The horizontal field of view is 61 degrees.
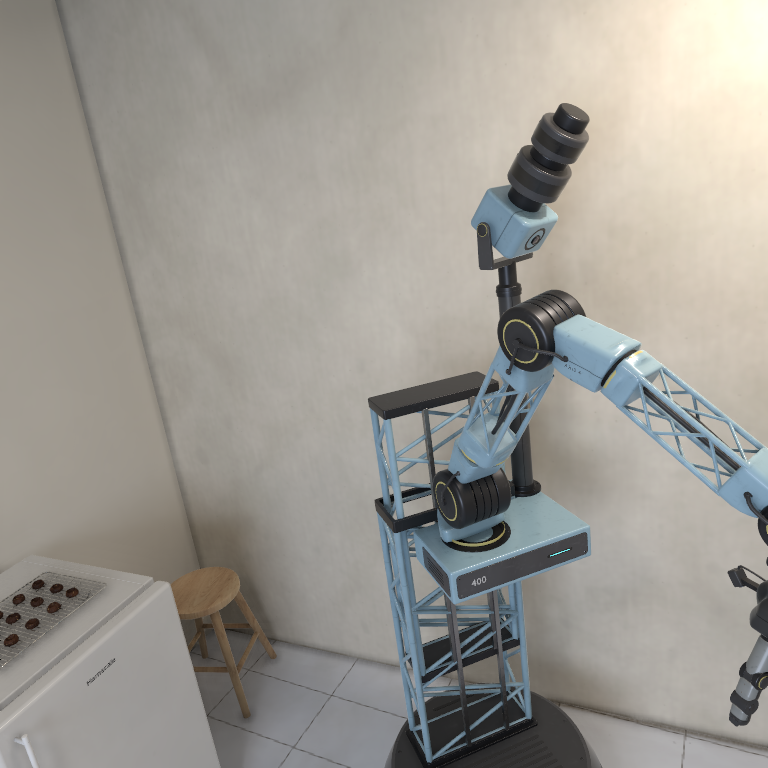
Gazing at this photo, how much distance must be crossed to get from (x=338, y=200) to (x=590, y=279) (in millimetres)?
788

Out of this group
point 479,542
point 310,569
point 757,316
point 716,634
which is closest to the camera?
point 479,542

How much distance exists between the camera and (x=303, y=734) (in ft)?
7.59

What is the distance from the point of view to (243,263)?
222.8 cm

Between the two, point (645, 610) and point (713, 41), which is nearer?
point (713, 41)

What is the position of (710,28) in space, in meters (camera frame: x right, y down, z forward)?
(0.741, -0.807, 1.484)

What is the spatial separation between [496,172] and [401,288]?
445 mm

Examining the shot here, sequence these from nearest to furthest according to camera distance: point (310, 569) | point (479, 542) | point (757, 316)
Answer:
point (479, 542) → point (757, 316) → point (310, 569)

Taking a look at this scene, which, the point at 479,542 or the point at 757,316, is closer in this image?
the point at 479,542

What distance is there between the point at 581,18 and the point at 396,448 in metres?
1.35

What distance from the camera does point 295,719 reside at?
7.821ft

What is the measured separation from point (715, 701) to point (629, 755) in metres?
0.32

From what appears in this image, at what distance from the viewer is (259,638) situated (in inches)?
104.31

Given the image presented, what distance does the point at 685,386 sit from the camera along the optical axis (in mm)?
968

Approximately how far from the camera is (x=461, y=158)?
1809mm

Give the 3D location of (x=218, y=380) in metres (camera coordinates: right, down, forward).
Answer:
(-0.621, -0.013, 2.452)

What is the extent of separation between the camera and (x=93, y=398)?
2.34 meters

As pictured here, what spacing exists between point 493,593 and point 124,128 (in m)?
1.92

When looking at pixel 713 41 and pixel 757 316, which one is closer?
pixel 713 41

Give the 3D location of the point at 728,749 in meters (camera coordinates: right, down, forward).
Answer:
(1.073, 1.139, 2.037)

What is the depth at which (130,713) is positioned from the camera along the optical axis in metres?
1.69

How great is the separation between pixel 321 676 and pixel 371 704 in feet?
0.87

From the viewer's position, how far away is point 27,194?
6.904 feet
